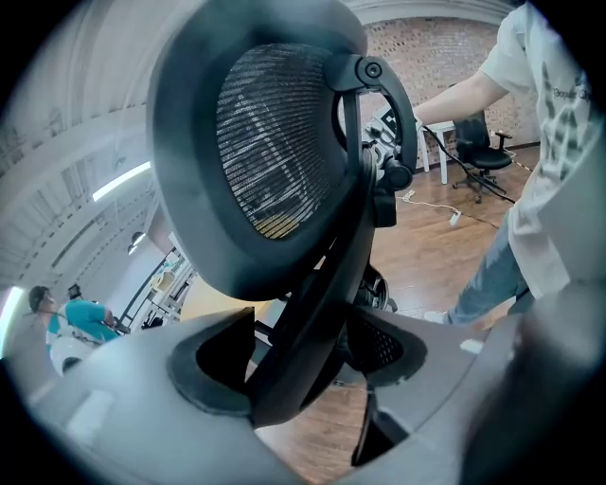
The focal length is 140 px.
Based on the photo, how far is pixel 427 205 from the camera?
137.6cm

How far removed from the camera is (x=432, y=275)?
2.902 ft

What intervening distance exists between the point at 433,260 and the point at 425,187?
4.206 ft

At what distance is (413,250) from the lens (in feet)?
3.72

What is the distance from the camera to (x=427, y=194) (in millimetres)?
1480

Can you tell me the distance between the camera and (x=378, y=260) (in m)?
1.29

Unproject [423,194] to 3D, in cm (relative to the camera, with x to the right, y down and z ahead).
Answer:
(161.0, -59.3, 151.6)

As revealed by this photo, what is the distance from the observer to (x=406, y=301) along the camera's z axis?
2.909 ft

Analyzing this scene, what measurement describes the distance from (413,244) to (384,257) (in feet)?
1.00

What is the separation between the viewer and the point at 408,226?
1.34 m

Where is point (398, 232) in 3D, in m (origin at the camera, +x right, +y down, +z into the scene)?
(1.036, -0.071, 1.379)

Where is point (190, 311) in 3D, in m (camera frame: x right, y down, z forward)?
(-0.758, 0.490, 0.757)

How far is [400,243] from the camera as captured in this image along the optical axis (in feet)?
4.17

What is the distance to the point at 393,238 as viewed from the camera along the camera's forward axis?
1.36m
